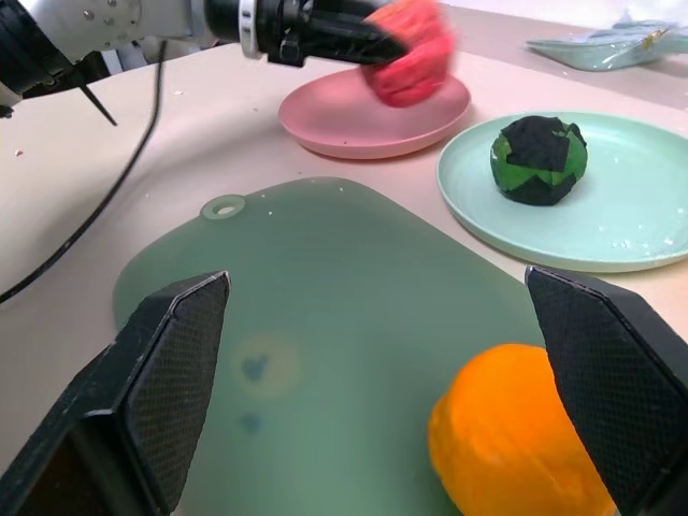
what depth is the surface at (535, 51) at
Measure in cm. 54.4
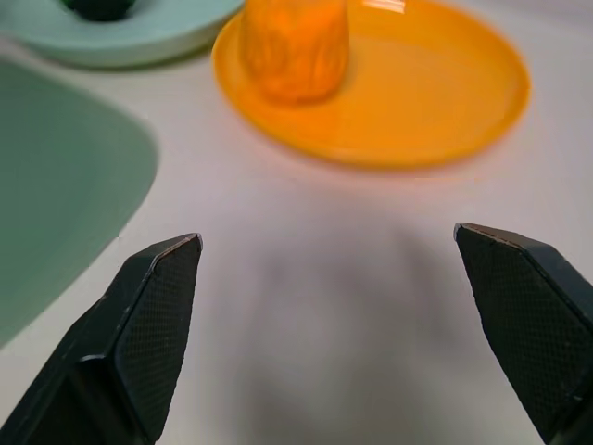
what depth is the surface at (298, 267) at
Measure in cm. 15.8
